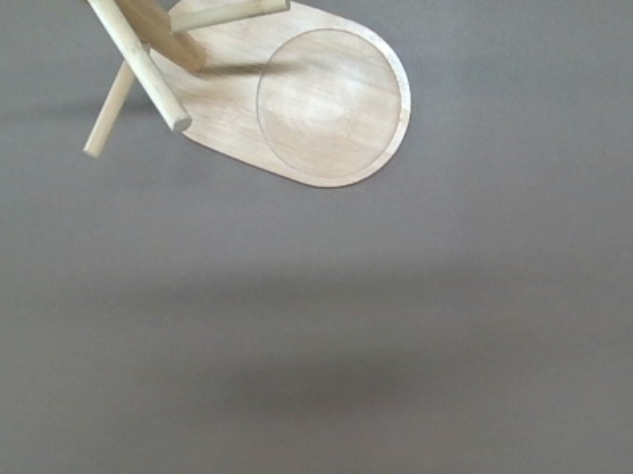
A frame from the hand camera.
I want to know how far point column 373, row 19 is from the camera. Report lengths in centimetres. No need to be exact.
Somewhere near 52 centimetres.
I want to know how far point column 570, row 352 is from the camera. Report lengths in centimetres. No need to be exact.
Somewhere near 55 centimetres.
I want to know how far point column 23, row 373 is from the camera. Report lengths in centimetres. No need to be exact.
Somewhere near 56 centimetres.
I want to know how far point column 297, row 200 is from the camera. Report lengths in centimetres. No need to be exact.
Somewhere near 54 centimetres.
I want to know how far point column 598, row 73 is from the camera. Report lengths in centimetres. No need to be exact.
Somewhere near 52 centimetres.
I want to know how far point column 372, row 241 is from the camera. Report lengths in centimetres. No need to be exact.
Somewhere near 54 centimetres.
